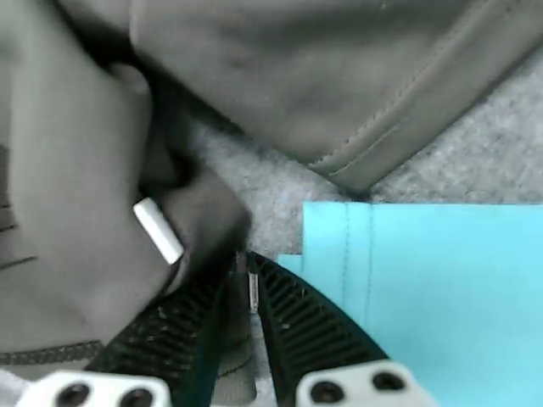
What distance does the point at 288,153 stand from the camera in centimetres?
10.5

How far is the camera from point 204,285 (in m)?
0.108

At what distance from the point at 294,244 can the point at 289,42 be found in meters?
0.057

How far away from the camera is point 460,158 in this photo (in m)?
0.105

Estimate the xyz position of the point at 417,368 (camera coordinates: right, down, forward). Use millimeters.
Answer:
(47, 51, 117)

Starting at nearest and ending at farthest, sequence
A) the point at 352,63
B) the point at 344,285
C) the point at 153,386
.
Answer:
the point at 153,386, the point at 352,63, the point at 344,285

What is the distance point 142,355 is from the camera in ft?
0.276

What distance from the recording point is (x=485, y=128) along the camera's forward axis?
104 millimetres

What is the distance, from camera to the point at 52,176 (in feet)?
0.284

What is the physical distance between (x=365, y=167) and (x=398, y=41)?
3.2 centimetres

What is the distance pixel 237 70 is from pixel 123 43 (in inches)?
0.97

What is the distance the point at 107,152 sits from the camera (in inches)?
3.32

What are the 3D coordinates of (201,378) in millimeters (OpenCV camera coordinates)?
(-13, 40, 87)

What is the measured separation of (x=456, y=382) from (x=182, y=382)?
3.39 inches

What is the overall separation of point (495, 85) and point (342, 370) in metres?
0.082

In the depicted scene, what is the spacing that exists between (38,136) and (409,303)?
107 millimetres

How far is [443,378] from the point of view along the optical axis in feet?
0.384

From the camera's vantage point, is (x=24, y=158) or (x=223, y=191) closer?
(x=24, y=158)

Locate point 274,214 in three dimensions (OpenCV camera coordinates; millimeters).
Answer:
(4, 4, 113)

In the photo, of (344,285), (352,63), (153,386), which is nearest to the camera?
(153,386)

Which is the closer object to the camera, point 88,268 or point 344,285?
point 88,268

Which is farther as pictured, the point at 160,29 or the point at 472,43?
the point at 472,43

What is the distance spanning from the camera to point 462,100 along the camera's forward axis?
102 mm
